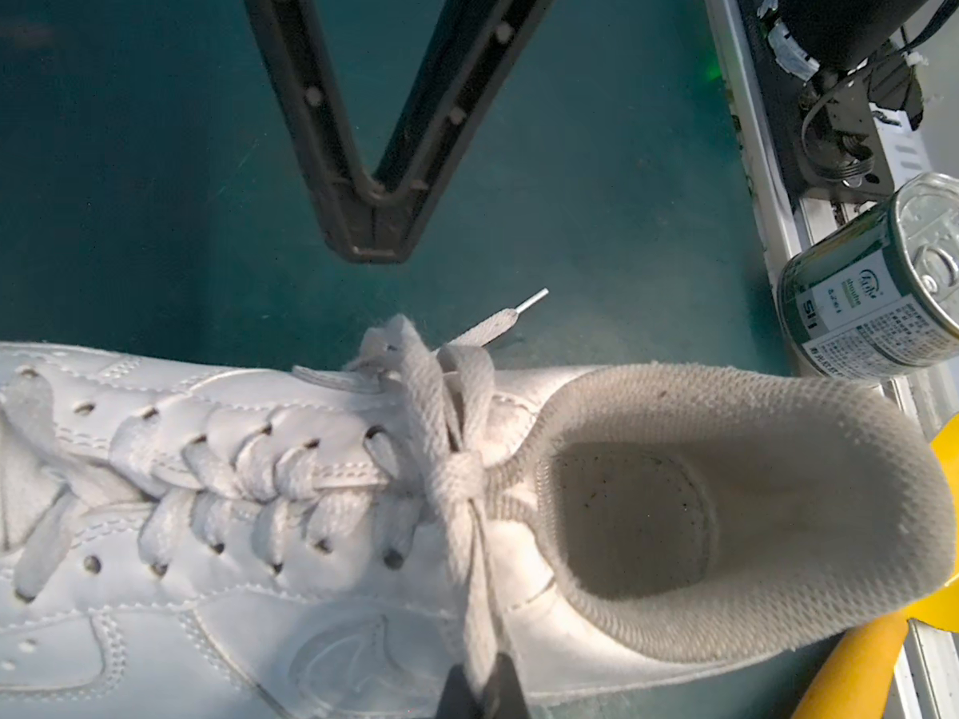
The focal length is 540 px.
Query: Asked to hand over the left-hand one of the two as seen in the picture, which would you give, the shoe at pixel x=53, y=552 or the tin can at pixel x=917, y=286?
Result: the shoe
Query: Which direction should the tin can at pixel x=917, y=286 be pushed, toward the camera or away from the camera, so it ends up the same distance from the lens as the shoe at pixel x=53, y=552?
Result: toward the camera
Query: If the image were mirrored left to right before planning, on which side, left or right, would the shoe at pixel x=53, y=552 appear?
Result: right
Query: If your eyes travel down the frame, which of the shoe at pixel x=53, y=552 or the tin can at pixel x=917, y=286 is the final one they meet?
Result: the shoe
